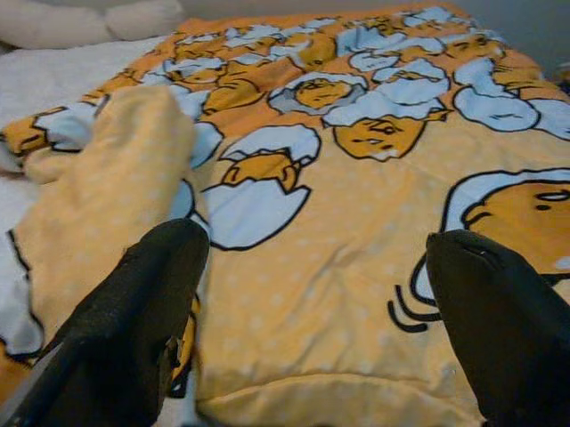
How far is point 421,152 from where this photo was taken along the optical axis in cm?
45.1

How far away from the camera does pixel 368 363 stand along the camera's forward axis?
10.73 inches

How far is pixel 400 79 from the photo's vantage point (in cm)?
64.8

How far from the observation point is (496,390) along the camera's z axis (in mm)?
72

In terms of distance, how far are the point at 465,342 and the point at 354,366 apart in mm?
209

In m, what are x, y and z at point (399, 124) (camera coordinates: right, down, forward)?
(0.158, -0.130, 0.517)

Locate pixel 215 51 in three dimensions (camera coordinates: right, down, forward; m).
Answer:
(-0.198, -0.437, 0.961)

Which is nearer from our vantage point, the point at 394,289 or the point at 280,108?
the point at 394,289

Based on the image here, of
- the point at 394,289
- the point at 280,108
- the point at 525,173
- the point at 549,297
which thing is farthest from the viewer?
the point at 280,108

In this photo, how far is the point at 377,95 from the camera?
0.603 meters

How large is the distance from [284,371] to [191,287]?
0.210 metres

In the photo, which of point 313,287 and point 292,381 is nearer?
point 292,381

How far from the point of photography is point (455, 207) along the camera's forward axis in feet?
1.190

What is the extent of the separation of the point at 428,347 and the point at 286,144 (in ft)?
1.052

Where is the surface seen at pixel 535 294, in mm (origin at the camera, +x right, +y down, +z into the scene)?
(45, 15, 66)

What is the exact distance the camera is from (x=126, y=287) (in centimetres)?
6.5

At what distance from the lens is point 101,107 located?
0.432 metres

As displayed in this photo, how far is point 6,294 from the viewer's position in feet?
1.115

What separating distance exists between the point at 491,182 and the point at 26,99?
3.298ft

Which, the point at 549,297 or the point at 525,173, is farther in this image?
the point at 525,173

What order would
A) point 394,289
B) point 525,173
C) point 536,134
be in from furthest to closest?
point 536,134
point 525,173
point 394,289

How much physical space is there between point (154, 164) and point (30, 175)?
0.715 ft

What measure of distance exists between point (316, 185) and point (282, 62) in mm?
434
